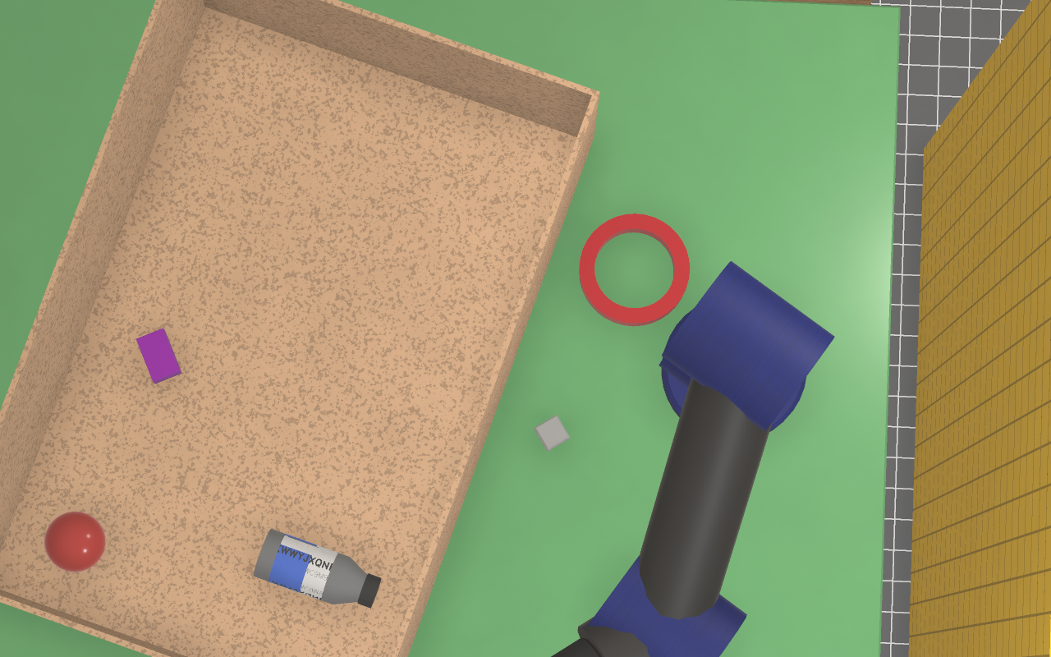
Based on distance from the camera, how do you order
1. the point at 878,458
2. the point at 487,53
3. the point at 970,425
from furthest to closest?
the point at 970,425, the point at 878,458, the point at 487,53

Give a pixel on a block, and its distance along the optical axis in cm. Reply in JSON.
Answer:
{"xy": [552, 433], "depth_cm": 283.1}

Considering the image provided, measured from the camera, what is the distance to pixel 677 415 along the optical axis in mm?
2851

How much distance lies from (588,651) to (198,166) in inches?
23.65

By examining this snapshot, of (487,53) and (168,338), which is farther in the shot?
(168,338)

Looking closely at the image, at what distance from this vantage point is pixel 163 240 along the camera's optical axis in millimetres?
2875

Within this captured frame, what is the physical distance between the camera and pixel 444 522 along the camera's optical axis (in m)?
2.625

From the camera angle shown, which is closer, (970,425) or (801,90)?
(801,90)

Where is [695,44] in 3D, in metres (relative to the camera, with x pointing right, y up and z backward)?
(0.163, 0.273, -2.902)

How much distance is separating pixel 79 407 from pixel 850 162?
771 mm

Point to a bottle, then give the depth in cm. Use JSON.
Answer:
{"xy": [314, 571], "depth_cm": 278.9}

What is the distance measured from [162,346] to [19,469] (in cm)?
17.8

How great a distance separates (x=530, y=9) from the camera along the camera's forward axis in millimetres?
2906

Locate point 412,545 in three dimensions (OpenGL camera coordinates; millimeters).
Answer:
(-106, -205, -2839)

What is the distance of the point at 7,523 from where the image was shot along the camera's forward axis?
282.4cm

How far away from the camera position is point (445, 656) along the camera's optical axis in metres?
2.829

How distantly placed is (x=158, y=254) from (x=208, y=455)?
199mm

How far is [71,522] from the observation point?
2.790 m

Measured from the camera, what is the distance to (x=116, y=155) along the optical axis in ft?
8.930
